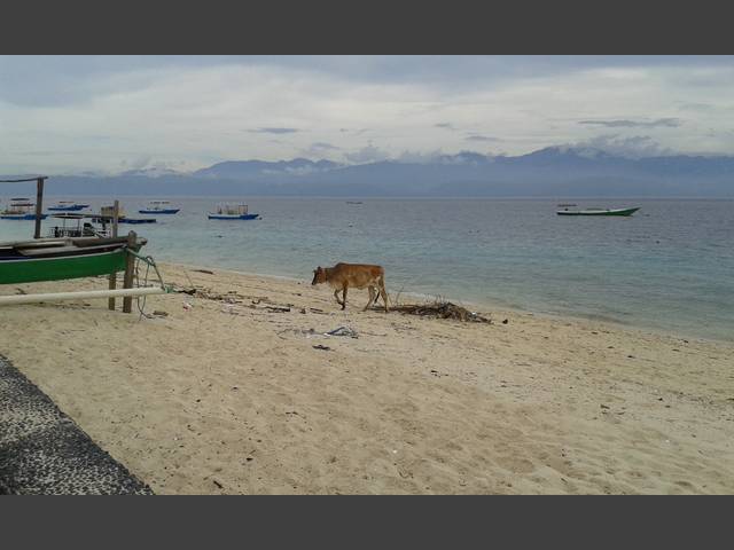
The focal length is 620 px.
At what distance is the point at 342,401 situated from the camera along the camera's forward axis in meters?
5.94

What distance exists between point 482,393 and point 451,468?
7.50ft

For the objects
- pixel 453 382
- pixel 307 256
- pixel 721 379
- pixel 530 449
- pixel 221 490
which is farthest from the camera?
pixel 307 256

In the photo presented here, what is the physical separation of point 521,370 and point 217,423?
15.6ft

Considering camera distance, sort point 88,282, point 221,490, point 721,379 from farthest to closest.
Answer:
point 88,282 → point 721,379 → point 221,490

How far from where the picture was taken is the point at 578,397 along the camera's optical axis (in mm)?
7207

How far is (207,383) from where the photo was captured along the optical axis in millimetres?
6023

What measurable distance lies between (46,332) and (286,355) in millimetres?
2766

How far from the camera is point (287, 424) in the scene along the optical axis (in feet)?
17.0

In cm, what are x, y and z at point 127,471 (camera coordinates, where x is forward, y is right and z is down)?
(378, -145, 120)

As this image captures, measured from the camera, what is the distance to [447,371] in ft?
25.6

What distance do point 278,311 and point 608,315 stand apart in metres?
9.18

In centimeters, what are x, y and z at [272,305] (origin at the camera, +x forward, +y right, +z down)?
(1289, -196, 63)

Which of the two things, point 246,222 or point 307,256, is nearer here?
point 307,256

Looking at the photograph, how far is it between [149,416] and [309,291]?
1204 centimetres

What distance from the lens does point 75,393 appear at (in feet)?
17.3

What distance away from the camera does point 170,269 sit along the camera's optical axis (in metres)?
20.8

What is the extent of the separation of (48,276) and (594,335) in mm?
9975

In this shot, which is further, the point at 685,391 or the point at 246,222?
the point at 246,222

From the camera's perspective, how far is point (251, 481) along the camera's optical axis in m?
4.09

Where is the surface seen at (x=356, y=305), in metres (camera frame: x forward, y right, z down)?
(14.45, -0.25, 0.71)

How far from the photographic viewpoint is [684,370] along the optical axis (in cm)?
971

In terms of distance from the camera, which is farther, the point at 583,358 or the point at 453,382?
the point at 583,358
